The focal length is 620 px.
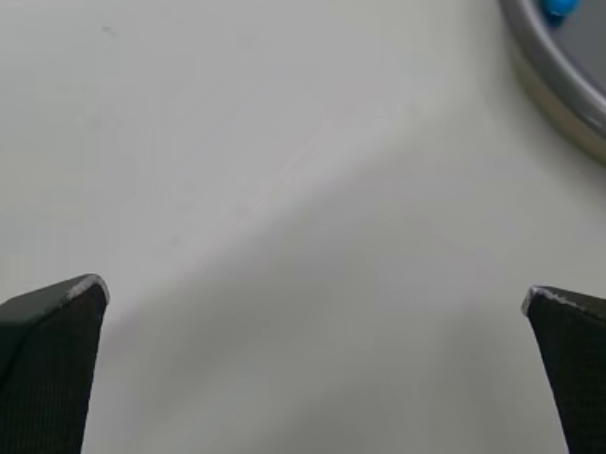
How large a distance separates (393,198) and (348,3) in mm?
59

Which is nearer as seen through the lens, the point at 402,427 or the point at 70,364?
the point at 70,364

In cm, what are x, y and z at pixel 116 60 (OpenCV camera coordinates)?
(-5.3, -4.7, 17.5)

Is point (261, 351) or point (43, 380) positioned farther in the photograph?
point (261, 351)

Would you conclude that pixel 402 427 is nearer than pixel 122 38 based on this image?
Yes

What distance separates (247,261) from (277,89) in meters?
0.049

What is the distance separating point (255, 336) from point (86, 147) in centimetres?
7.1

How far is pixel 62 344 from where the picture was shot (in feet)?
0.260

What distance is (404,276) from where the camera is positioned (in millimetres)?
147

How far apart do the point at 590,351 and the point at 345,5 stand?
123 mm

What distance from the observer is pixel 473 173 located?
156mm

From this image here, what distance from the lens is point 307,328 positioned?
5.66 inches

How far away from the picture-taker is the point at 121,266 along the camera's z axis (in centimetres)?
15.3

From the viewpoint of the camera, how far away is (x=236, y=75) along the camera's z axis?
170mm

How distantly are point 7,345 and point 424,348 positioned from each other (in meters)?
0.094

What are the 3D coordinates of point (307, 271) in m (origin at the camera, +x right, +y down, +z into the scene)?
(0.001, 0.011, 0.150)

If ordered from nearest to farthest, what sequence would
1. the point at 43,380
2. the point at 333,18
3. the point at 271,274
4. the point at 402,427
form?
the point at 43,380, the point at 402,427, the point at 271,274, the point at 333,18

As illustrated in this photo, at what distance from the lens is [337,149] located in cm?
16.1

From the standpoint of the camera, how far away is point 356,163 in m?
0.159

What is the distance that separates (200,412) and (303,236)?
0.049 m

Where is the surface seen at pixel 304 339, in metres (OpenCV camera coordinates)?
(0.000, 0.026, 0.143)

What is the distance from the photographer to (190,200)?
0.159 metres

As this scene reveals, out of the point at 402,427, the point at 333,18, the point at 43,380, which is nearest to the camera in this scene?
the point at 43,380
